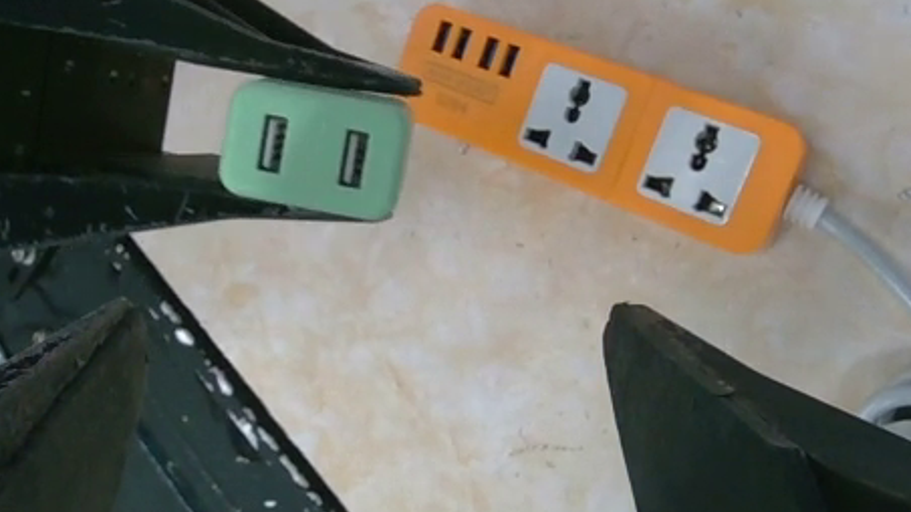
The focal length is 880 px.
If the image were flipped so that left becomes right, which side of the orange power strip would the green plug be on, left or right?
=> right
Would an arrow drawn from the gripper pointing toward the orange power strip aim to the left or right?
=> right
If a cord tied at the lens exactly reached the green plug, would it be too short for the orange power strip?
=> yes
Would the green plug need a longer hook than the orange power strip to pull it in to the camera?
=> no
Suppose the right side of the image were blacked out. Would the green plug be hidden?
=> no
